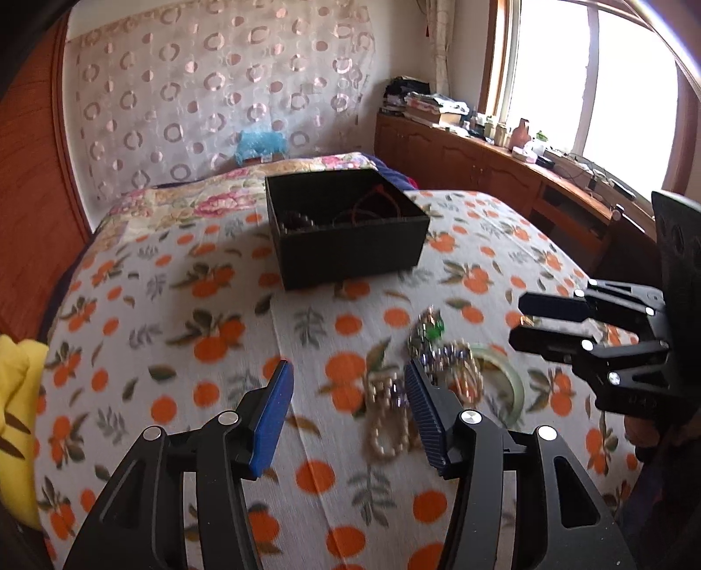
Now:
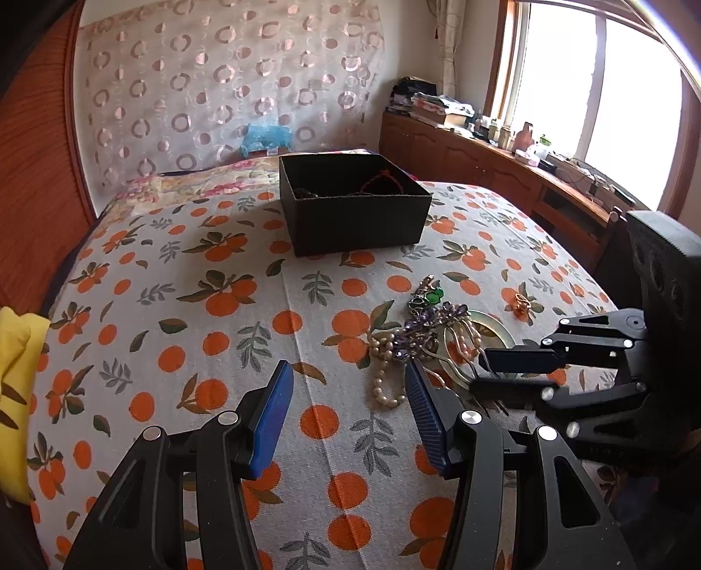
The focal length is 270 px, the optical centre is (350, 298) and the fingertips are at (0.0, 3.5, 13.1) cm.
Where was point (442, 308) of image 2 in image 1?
[443, 351]
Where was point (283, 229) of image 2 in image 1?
[272, 258]
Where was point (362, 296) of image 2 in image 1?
[357, 335]
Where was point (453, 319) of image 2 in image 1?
[454, 361]
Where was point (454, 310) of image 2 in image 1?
[456, 354]
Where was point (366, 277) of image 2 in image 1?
[360, 312]
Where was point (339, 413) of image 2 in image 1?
[335, 467]
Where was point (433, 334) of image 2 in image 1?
[434, 377]
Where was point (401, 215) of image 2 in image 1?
[398, 241]
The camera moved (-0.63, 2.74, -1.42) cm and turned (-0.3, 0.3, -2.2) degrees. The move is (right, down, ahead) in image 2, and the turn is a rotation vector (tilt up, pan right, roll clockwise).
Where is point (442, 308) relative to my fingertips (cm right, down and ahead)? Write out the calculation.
In image 1: (443, 351)
Lens distortion: small
With the camera's turn undone = (443, 351) rotated by (0.3, -0.3, 2.2) degrees = (439, 353)
Disparity in y = 353 - 308 = 45 px
Pixels from centre = 353 - 298 = 55 px
Depth = (focal length × move down - pixels from centre × move ahead) / disparity = (270 × 2.74 - 55 × (-1.42)) / 45 = (739.8 - (-78.1)) / 45 = 817.9 / 45 = 18.2 cm
Right of the camera ≈ 6.5 cm
Down from the camera ≈ 0.7 cm
Offset = (right, down, depth) - fingertips = (6.5, 0.7, 18.2) - (0.0, 3.5, 13.1) = (6.5, -2.8, 5.1) cm
Between the fingers? no
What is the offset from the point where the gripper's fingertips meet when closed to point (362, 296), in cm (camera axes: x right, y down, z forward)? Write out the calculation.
In image 1: (357, 335)
Lens distortion: small
With the camera's turn undone = (357, 335) rotated by (0.3, -0.3, 2.2) degrees = (354, 334)
Disparity in y = 334 - 296 = 38 px
Pixels from centre = 334 - 298 = 36 px
Depth = (focal length × move down - pixels from centre × move ahead) / disparity = (270 × 2.74 - 36 × (-1.42)) / 38 = (739.8 - (-51.12)) / 38 = 790.92 / 38 = 20.8 cm
Right of the camera = (x - centre x) × depth / focal length = (362 - 350) × 20.8 / 270 = 0.9 cm
Down from the camera = (y - centre y) × depth / focal length = (296 - 298) × 20.8 / 270 = -0.2 cm
Offset = (right, down, depth) - fingertips = (0.9, -0.2, 20.8) - (0.0, 3.5, 13.1) = (0.9, -3.7, 7.7) cm
Between the fingers? no
